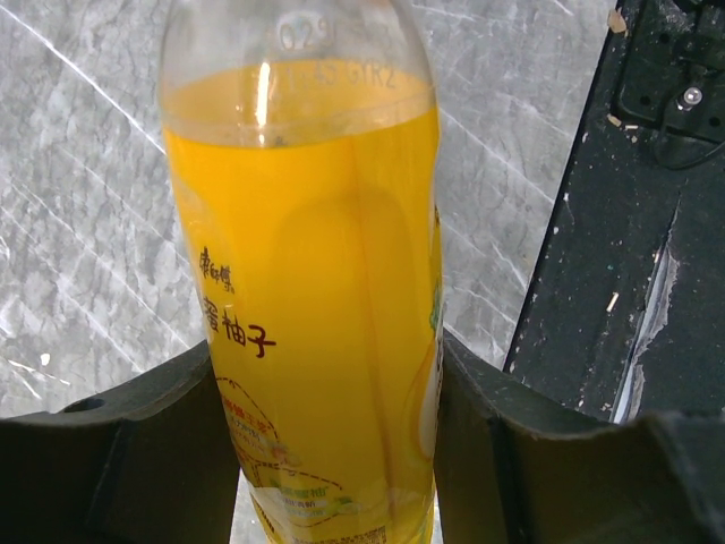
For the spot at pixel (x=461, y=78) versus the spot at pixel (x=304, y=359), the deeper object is the spot at pixel (x=461, y=78).
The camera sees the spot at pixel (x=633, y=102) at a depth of 10 inches.
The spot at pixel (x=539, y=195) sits 10 inches from the camera.
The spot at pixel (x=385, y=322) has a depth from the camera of 3 inches.
